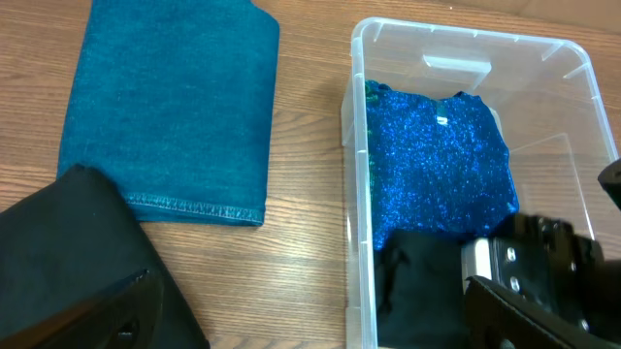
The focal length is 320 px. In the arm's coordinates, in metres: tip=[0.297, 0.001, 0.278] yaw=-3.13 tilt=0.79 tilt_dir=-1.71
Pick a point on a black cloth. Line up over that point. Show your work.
Black cloth: at (416, 281)
Where the gripper would land: (273, 281)
Error right in the image ≈ 0.143 m
Error up in the image ≈ 0.001 m
Image right, in the arm's axes = (cos(yaw), sin(yaw)) = (cos(-3.13), sin(-3.13)) = (-1.000, -0.012)
Image up, in the arm's axes = (-sin(yaw), cos(yaw)) = (0.012, -1.000)
Move = error right * image right + error up * image up = 0.143 * (-1.000, -0.012) + 0.001 * (0.012, -1.000) = (-0.143, -0.003) m
Target = tip + move = (0.297, 0.001) + (-0.143, -0.003) = (0.154, -0.002) m
Distance to move = sqrt((-0.143)^2 + (-0.003)^2) = 0.143 m
Lined up before the move (within 0.02 m)? 0.143 >= 0.02, so no
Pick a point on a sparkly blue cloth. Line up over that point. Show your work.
Sparkly blue cloth: at (441, 166)
Where the gripper would land: (273, 281)
Error right in the image ≈ 0.194 m
Error up in the image ≈ 0.135 m
Image right, in the arm's axes = (cos(yaw), sin(yaw)) = (cos(-3.13), sin(-3.13)) = (-1.000, -0.012)
Image up, in the arm's axes = (-sin(yaw), cos(yaw)) = (0.012, -1.000)
Move = error right * image right + error up * image up = 0.194 * (-1.000, -0.012) + 0.135 * (0.012, -1.000) = (-0.192, -0.137) m
Target = tip + move = (0.297, 0.001) + (-0.192, -0.137) = (0.105, -0.136) m
Distance to move = sqrt((-0.192)^2 + (-0.137)^2) = 0.236 m
Lined up before the move (within 0.02 m)? 0.236 >= 0.02, so no
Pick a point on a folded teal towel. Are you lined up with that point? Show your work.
Folded teal towel: at (170, 107)
Where the gripper would land: (273, 281)
Error right in the image ≈ -0.127 m
Error up in the image ≈ 0.183 m
Image right, in the arm's axes = (cos(yaw), sin(yaw)) = (cos(-3.13), sin(-3.13)) = (-1.000, -0.012)
Image up, in the arm's axes = (-sin(yaw), cos(yaw)) = (0.012, -1.000)
Move = error right * image right + error up * image up = -0.127 * (-1.000, -0.012) + 0.183 * (0.012, -1.000) = (0.129, -0.181) m
Target = tip + move = (0.297, 0.001) + (0.129, -0.181) = (0.426, -0.180) m
Distance to move = sqrt(0.129^2 + (-0.181)^2) = 0.222 m
Lined up (within 0.02 m)? 0.222 >= 0.02, so no
